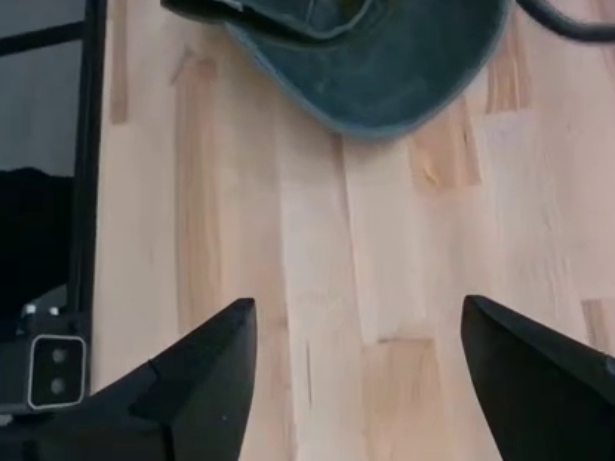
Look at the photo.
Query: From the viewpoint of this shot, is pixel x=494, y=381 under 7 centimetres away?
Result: No
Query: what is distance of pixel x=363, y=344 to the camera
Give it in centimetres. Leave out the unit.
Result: 30.1
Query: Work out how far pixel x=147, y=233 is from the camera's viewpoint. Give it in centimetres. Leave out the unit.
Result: 35.5
